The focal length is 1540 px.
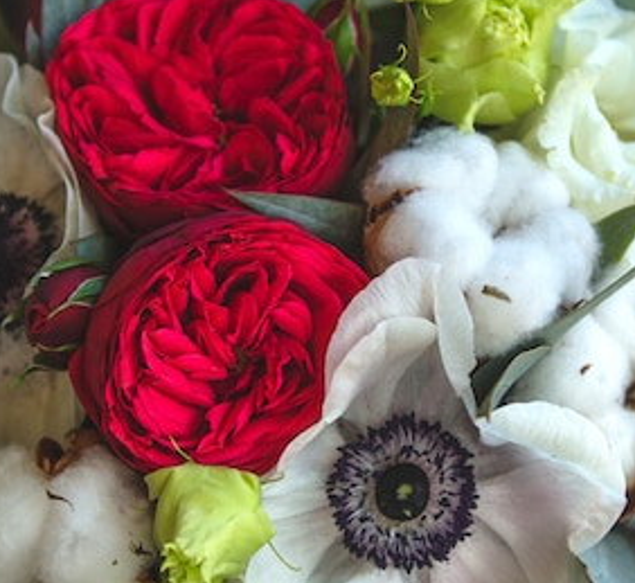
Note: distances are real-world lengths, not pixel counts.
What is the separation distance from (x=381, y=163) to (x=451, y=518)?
119 mm

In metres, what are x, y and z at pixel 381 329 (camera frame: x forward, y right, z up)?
(0.47, 0.02, -0.01)

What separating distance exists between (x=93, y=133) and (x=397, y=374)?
0.43 feet

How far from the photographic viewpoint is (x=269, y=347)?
19.1 inches

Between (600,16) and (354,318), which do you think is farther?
(600,16)

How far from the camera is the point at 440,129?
52 cm

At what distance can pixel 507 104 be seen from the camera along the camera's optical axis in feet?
1.71

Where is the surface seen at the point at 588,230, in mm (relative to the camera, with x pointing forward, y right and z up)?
(498, 88, 20)

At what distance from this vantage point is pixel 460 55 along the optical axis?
0.51 metres

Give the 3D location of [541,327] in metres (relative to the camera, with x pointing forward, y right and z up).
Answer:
(0.48, 0.07, -0.01)

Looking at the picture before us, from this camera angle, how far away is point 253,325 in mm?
480

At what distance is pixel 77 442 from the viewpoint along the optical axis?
0.51 m

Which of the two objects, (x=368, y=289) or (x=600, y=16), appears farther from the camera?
(x=600, y=16)

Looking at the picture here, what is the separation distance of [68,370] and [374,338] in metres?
0.11

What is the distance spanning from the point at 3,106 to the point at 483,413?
209 mm

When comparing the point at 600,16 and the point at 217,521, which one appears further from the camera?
the point at 600,16

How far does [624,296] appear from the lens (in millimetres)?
498

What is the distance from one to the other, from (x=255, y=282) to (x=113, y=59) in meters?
0.10

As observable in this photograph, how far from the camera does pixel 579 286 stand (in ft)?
1.61

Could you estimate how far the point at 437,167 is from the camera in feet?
1.63

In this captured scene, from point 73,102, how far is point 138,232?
0.05 meters
